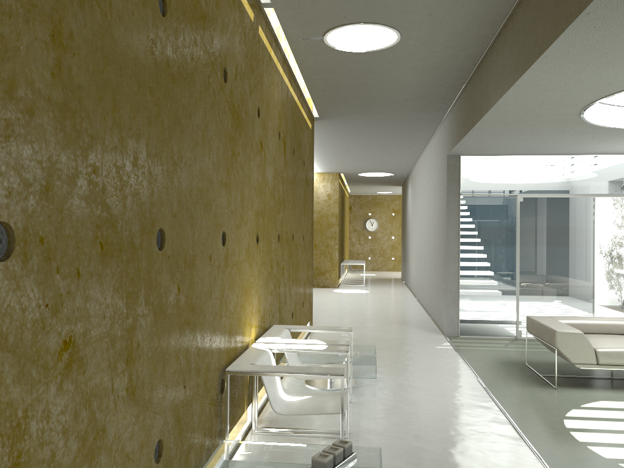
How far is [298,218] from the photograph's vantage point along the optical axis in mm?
6714

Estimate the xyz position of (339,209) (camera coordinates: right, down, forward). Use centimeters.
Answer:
(82, -71, 1595)

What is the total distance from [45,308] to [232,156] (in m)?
2.13

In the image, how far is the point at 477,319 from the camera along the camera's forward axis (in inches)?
316

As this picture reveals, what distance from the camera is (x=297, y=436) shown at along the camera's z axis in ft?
13.0

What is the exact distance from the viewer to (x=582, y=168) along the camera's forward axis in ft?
25.8

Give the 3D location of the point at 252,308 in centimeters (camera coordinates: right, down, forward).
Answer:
(-45, 56, 412)

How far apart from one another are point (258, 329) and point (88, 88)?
291 cm

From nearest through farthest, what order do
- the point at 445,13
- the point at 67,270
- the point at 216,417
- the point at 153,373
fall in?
1. the point at 67,270
2. the point at 153,373
3. the point at 216,417
4. the point at 445,13

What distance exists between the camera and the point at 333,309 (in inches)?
431

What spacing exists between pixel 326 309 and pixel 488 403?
6.26 meters

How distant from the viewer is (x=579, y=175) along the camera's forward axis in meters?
7.88

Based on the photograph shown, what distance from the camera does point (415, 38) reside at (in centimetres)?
498

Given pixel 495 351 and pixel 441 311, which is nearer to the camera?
pixel 495 351

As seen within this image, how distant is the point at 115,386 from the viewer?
74.7 inches

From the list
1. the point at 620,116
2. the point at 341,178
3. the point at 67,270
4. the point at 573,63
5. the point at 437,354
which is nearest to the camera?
the point at 67,270

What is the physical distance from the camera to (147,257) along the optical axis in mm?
2164

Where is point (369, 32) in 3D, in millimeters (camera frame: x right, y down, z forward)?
(563, -1970, 5285)

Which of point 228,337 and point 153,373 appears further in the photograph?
point 228,337

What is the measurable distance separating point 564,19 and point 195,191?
7.85 feet

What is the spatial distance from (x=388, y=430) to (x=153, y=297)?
2.57 meters

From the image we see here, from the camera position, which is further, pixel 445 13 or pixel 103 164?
pixel 445 13

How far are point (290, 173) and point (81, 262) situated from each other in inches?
177
